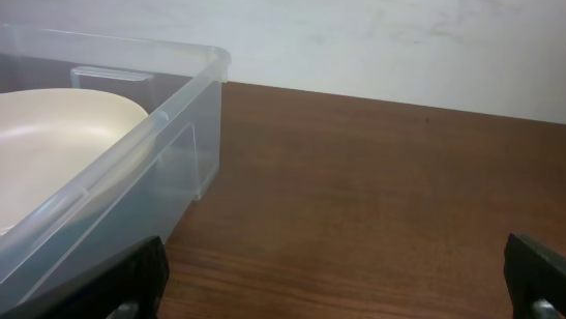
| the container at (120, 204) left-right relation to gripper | left |
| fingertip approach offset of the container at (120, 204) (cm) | 10 |
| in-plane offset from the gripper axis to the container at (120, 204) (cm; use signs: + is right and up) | [-13, -6] |
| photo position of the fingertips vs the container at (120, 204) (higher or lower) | lower |
